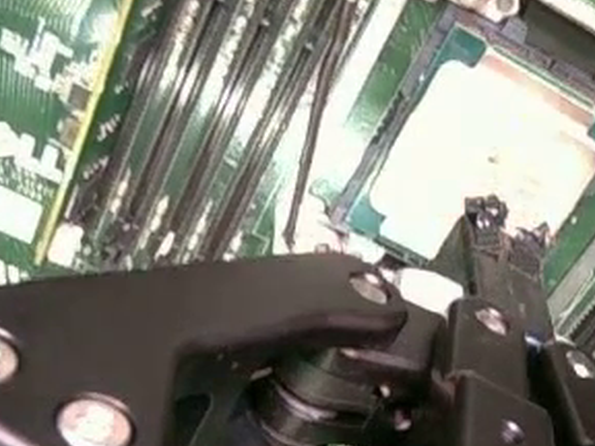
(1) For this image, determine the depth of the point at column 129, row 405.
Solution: 0.077 metres from the camera.
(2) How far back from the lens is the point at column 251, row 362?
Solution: Roughly 0.101 metres.
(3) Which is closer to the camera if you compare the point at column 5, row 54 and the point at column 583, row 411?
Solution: The nearer one is the point at column 583, row 411.
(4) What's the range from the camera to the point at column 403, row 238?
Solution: Around 0.193 metres.
